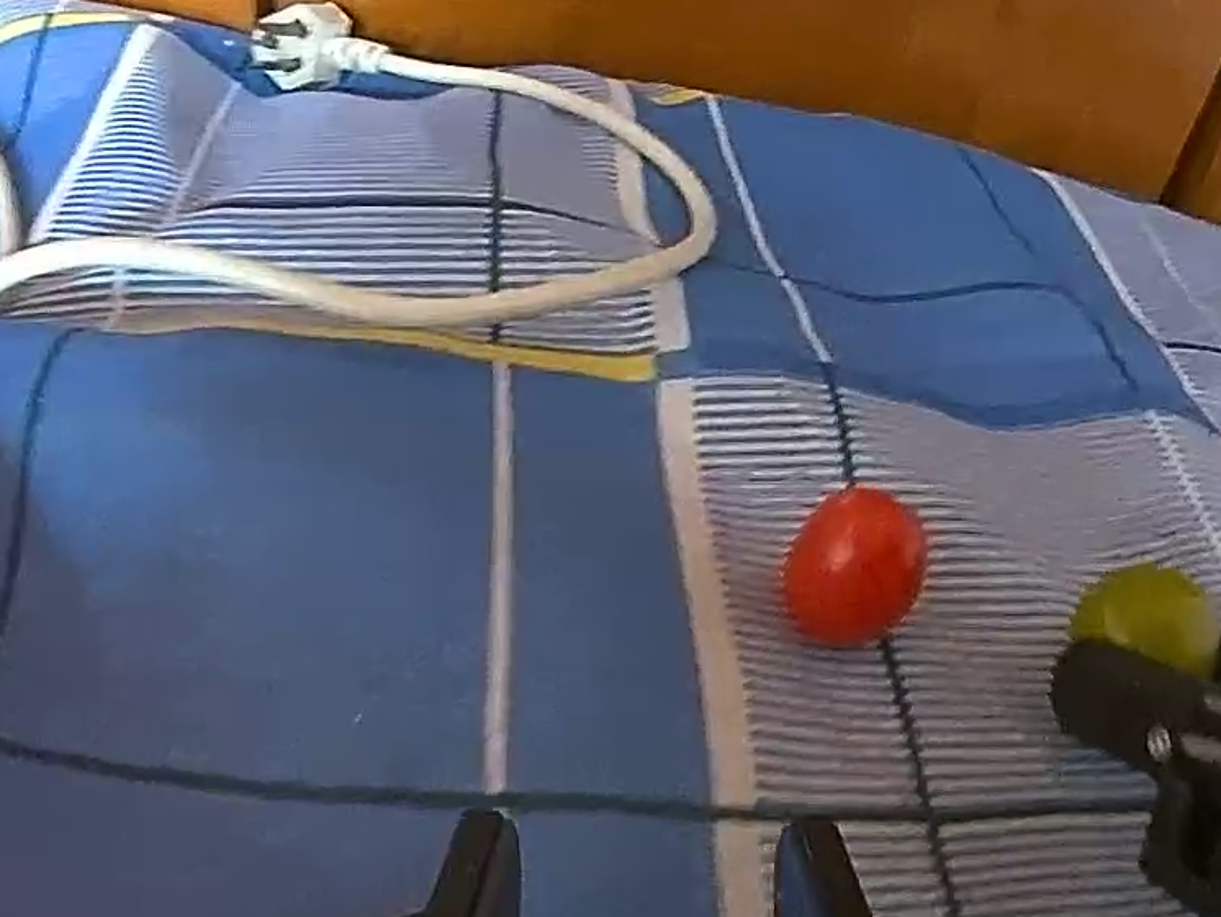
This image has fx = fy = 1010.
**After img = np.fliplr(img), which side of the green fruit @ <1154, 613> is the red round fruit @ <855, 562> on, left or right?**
right

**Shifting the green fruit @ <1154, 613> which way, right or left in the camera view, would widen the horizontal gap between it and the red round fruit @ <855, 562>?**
right

